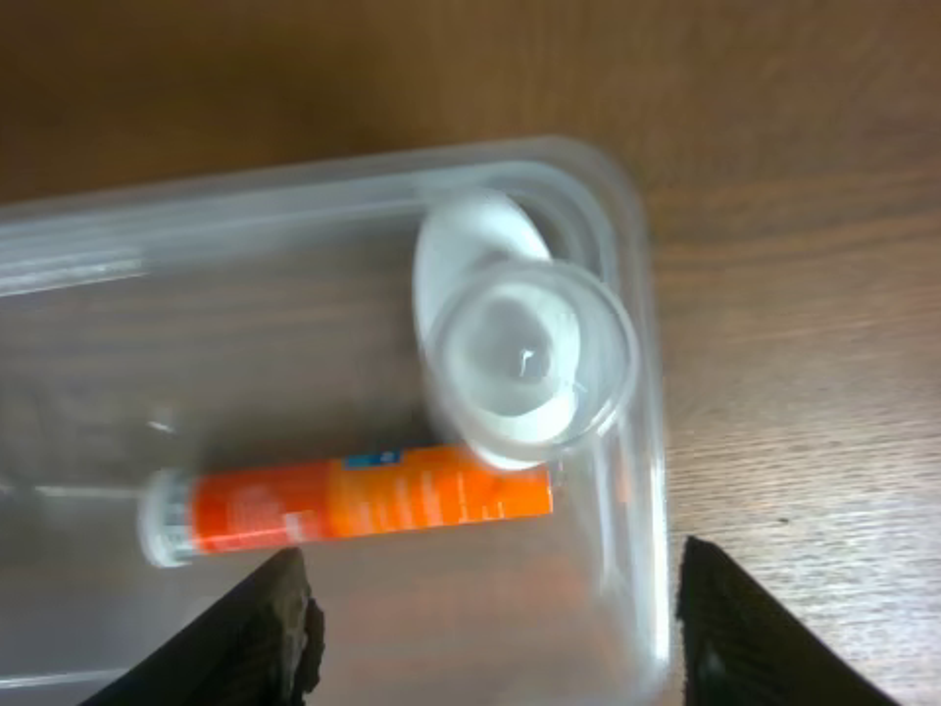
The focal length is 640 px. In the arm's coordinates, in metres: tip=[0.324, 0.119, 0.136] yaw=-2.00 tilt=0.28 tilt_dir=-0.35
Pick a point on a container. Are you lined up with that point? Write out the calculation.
Container: at (106, 336)
Where the gripper would land: (479, 387)
Offset right in the image ~ -0.142 m
Offset up in the image ~ 0.019 m
Image right, in the arm's axes = (cos(yaw), sin(yaw)) = (cos(-2.00), sin(-2.00)) = (-0.416, -0.909)
Image up, in the arm's axes = (-sin(yaw), cos(yaw)) = (0.909, -0.416)
Move = offset right * image right + offset up * image up = -0.142 * (-0.416, -0.909) + 0.019 * (0.909, -0.416) = (0.076, 0.121) m
Goal = tip + move = (0.324, 0.119) + (0.076, 0.121) = (0.400, 0.240) m
Distance to move = sqrt(0.076**2 + 0.121**2) = 0.143 m
Lined up (within 0.02 m)? 0.143 >= 0.02, so no
